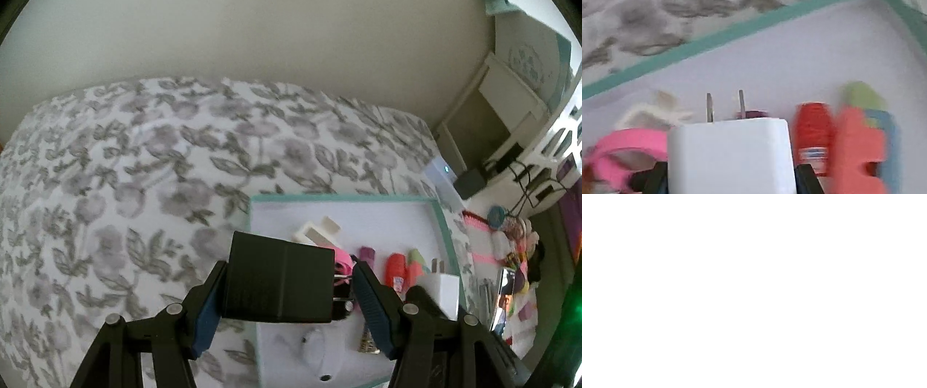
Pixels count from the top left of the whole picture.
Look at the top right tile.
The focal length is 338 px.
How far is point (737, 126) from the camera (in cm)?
10.9
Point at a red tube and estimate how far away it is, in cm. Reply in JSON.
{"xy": [813, 135], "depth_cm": 21.2}
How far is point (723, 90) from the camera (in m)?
0.265
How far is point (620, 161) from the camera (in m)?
0.215
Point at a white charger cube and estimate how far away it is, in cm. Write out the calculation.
Position in the image: (731, 184)
Opposite edges: (668, 190), (794, 179)
Size in the image = √((794 − 668)² + (190 − 179)²) = 126 px
Actual size ≈ 4.0 cm
Distance = focal length × actual size ÷ size in the image = 338 × 4.0 ÷ 126 = 10.7 cm
